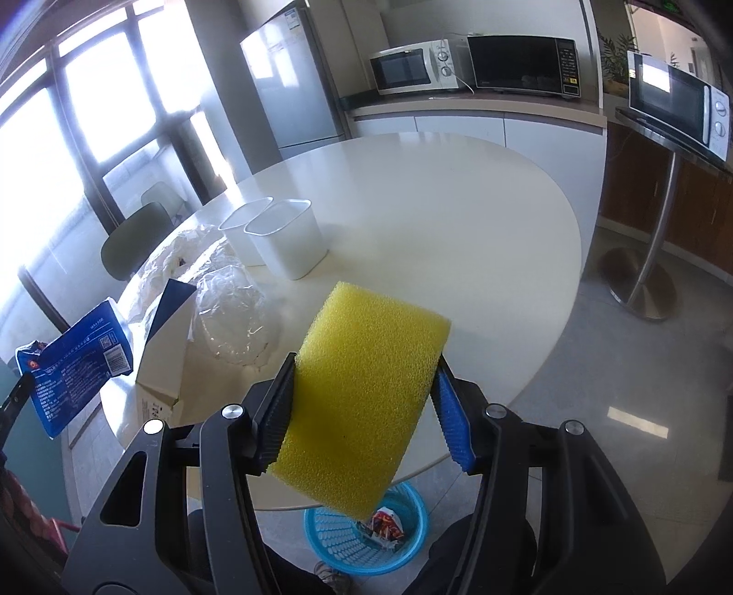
How far does the surface at x=278, y=489 lie from the point of view of this shot (meters)? Answer in a sentence.
Answer:
From the look of it, the surface at x=278, y=489 is 0.125 metres from the camera.
Calculate the distance from the surface at x=241, y=77 to the surface at x=163, y=87. Use meters. Answer in a sentence.
Answer:
The distance from the surface at x=241, y=77 to the surface at x=163, y=87 is 0.673 metres.
If you measured from the camera, how much farther would the surface at x=194, y=183 be than the surface at x=279, y=80 (meters)? Answer in a sentence.
Answer:
Along the optical axis, the surface at x=194, y=183 is offset behind the surface at x=279, y=80 by 0.597 metres.
whether the surface at x=481, y=269 is farther from the viewer than the surface at x=241, y=77
Answer:
no
Please tell me the depth of the surface at x=385, y=369 as seen from the camera. Use meters. Answer in a sentence.
Answer:
The surface at x=385, y=369 has a depth from the camera of 0.098 metres.
Let me know the depth of the surface at x=163, y=87. Use meters. Answer in a sentence.
Answer:
The surface at x=163, y=87 lies at roughly 1.182 metres from the camera.
